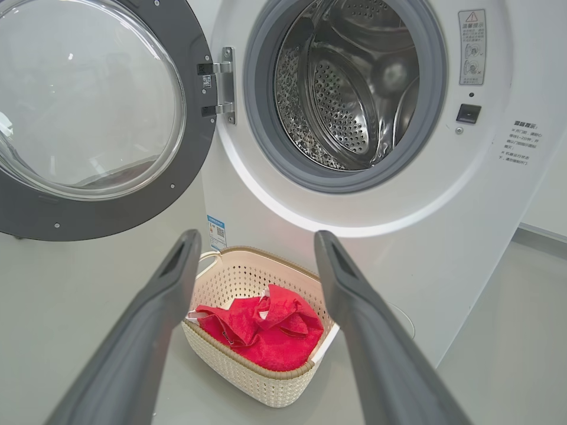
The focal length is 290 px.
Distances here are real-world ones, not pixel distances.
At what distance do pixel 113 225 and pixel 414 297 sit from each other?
1.780 feet

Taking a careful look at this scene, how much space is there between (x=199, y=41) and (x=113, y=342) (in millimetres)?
550

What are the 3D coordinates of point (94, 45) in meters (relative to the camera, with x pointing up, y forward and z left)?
(0.223, 0.362, 0.249)

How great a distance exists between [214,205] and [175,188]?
0.570 ft

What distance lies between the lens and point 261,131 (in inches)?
22.89

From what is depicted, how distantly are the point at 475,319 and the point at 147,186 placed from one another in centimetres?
77.4

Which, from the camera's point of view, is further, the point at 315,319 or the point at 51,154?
the point at 315,319

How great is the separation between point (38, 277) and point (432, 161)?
94.9 cm

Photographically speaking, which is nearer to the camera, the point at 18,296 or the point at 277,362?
the point at 277,362

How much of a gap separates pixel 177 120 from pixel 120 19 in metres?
0.16

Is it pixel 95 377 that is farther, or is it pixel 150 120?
pixel 150 120

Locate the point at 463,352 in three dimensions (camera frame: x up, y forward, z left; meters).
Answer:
(-0.291, 0.618, -0.373)

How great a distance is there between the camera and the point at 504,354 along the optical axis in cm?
61.9

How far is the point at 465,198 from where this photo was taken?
0.41 metres

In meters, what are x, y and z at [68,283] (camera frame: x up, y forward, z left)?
(-0.188, 0.691, 0.576)

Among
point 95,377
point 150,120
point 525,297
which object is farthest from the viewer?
point 525,297

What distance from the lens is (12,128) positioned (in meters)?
0.32

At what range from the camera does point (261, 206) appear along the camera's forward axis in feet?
2.05

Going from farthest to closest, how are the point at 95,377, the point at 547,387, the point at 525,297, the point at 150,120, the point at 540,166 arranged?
1. the point at 525,297
2. the point at 547,387
3. the point at 150,120
4. the point at 540,166
5. the point at 95,377

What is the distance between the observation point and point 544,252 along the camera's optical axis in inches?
37.08

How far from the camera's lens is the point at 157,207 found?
0.54 meters

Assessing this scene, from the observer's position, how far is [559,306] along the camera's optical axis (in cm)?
74.6

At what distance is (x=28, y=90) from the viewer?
0.33 m
